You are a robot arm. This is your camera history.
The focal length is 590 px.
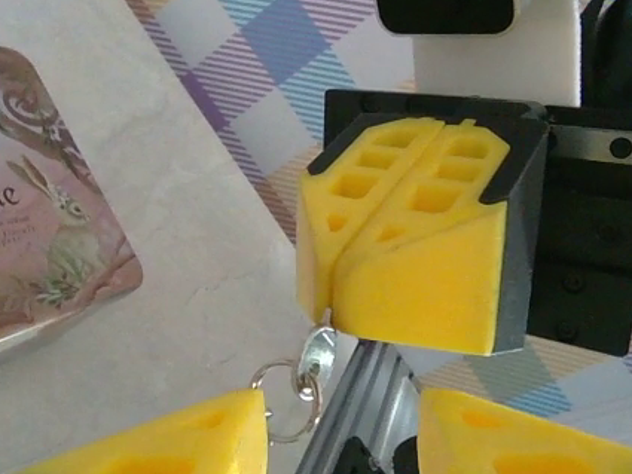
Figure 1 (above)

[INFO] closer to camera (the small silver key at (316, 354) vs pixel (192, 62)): the small silver key at (316, 354)
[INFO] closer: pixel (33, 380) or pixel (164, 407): pixel (33, 380)
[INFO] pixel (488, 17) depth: 15.3 cm
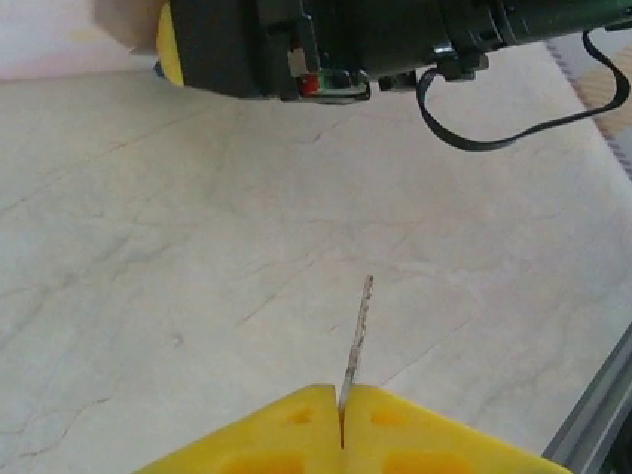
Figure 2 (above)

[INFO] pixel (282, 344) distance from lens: 28.0 cm
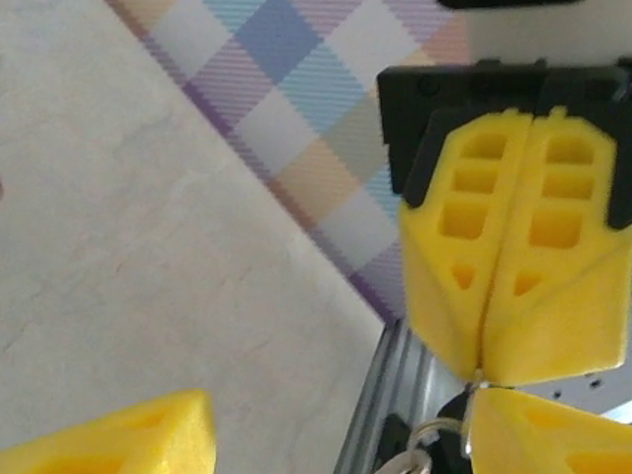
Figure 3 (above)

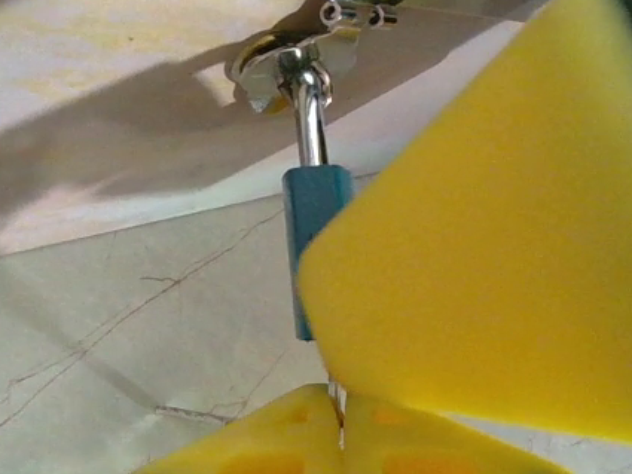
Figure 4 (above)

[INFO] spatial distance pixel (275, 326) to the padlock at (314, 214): 5.4 cm
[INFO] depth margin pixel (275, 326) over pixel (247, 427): 5.7 cm
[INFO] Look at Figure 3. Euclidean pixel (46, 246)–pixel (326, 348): 30.1 cm
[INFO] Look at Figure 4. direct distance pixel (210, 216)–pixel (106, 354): 4.4 cm
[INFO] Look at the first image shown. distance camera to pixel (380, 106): 17.9 cm
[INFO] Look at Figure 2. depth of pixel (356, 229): 34.3 cm
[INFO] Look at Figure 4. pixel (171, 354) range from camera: 11.8 cm
